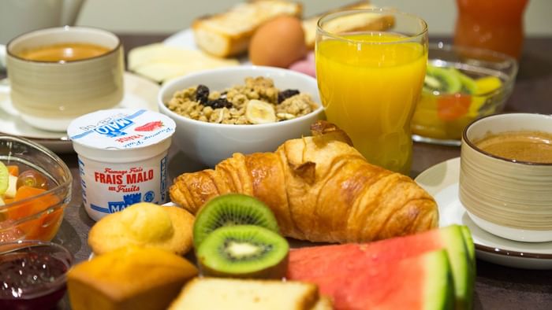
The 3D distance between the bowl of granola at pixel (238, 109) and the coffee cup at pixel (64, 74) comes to 0.137m.
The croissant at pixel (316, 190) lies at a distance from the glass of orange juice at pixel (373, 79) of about 0.094m.
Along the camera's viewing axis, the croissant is 0.696m out.
